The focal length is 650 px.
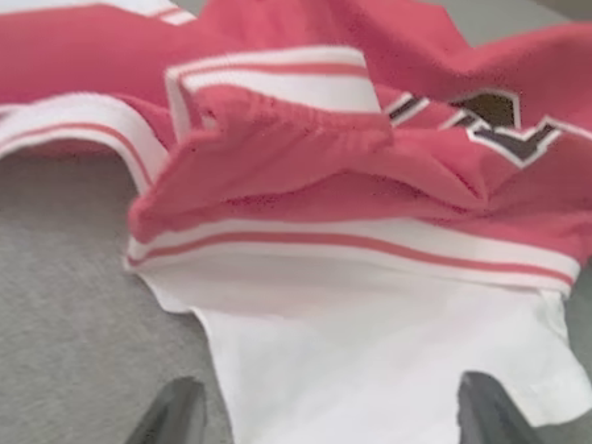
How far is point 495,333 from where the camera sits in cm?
19.3

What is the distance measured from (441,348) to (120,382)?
9.3 centimetres

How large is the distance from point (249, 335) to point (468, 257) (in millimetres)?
80

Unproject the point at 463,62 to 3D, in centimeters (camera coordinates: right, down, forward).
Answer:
(6.9, -6.4, 27.4)

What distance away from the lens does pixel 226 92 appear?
0.160m

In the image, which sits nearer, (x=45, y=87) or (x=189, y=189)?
(x=189, y=189)

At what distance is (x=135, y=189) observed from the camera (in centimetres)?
23.4

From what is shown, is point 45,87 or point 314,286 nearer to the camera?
point 314,286

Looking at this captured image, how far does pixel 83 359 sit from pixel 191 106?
7.3cm

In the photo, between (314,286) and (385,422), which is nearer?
(385,422)

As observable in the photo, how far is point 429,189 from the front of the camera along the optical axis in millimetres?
208

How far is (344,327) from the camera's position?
0.626 feet

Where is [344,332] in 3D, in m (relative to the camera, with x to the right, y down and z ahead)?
(0.015, 0.033, 0.190)

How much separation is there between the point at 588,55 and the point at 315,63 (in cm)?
15.6

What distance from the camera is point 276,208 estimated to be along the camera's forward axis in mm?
203

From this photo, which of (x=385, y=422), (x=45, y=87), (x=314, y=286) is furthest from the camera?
(x=45, y=87)

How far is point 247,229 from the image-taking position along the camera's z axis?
202 mm

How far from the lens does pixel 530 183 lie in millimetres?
225

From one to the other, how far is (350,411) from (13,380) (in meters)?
0.088

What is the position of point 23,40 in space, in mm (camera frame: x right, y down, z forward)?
(-89, -59, 228)

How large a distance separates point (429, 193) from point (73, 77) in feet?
0.414

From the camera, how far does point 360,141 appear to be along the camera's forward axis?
17.7 cm

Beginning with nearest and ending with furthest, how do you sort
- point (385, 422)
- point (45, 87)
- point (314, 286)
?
point (385, 422), point (314, 286), point (45, 87)
